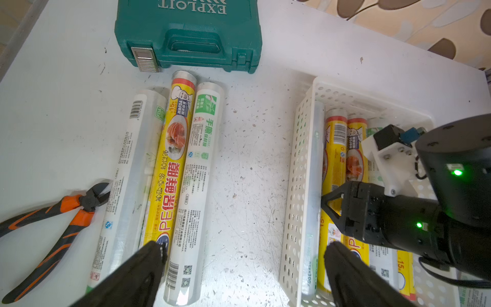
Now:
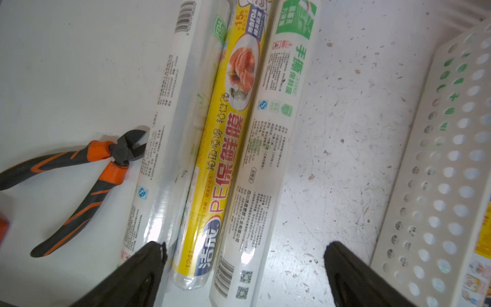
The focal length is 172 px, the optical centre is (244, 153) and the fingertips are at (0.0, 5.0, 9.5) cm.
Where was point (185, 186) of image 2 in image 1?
[140, 216]
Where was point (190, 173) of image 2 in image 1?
[144, 206]
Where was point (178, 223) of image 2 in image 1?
[136, 244]
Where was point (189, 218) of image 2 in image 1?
[144, 238]
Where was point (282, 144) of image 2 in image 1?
[204, 176]
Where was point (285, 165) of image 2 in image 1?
[208, 189]
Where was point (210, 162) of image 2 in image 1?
[157, 196]
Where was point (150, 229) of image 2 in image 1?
[115, 250]
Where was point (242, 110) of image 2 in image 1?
[178, 159]
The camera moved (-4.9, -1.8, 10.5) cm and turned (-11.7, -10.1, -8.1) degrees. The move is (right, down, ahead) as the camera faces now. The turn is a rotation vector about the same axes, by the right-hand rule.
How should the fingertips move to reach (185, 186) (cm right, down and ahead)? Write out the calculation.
In image 1: (140, 216)
Lens distortion: small, but non-square pixels can throw off triangulation
Depth ≈ 16.3 cm
Right of the camera ≈ -5.7 cm
Down from the camera ≈ 2.9 cm
Offset = (right, down, depth) − fingertips = (-5.7, 2.9, 16.3) − (0.0, 5.0, 9.5) = (-5.7, -2.1, 6.8) cm
Would closing now pinch that exact spot? no
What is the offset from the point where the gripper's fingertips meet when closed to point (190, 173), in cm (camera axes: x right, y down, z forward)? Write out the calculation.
In image 1: (144, 206)
Lens distortion: small, but non-square pixels can throw off triangulation
Depth ≈ 16.5 cm
Right of the camera = (x − centre x) × depth ÷ focal length = (190 − 244) × 16.5 ÷ 172 = -5.2 cm
Down from the camera = (y − centre y) × depth ÷ focal length = (173 − 153) × 16.5 ÷ 172 = 1.9 cm
Offset = (right, down, depth) − fingertips = (-5.2, 1.9, 16.5) − (0.0, 5.0, 9.5) = (-5.2, -3.1, 7.0) cm
Would closing now pinch that exact spot? no
